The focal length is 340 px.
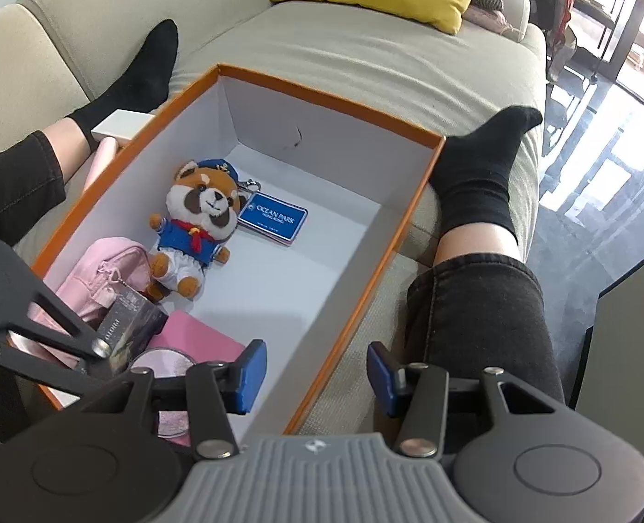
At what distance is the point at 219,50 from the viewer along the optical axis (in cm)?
54.0

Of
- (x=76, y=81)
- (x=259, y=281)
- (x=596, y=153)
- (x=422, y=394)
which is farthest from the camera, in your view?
(x=596, y=153)

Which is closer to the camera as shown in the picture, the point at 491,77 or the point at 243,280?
the point at 243,280

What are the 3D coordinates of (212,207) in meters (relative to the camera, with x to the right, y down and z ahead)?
(-0.101, -0.050, 0.305)

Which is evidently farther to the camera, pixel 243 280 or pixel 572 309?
pixel 572 309

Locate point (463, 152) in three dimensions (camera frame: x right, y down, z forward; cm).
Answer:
(16.4, -12.7, 36.3)

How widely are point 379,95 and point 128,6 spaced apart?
48.8 centimetres

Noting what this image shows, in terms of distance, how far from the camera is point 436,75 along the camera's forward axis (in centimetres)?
47.0

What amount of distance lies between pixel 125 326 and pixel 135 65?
469mm

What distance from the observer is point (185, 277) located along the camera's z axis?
29.2 centimetres

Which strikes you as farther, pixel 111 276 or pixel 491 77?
pixel 491 77

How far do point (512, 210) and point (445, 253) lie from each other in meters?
0.16

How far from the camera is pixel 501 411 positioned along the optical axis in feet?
0.21

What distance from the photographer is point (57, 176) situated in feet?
1.17

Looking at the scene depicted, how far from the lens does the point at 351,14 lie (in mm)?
583

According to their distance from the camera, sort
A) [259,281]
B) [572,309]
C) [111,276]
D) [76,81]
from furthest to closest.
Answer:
[572,309], [76,81], [259,281], [111,276]

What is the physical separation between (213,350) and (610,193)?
144.9 cm

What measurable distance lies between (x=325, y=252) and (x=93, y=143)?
0.39 metres

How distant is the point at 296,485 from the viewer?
0.150 ft

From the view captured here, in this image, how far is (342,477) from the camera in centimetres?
4.8

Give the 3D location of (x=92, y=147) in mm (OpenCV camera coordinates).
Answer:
(-343, -171, 412)

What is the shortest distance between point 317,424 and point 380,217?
20.5cm

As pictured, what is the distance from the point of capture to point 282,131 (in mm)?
353
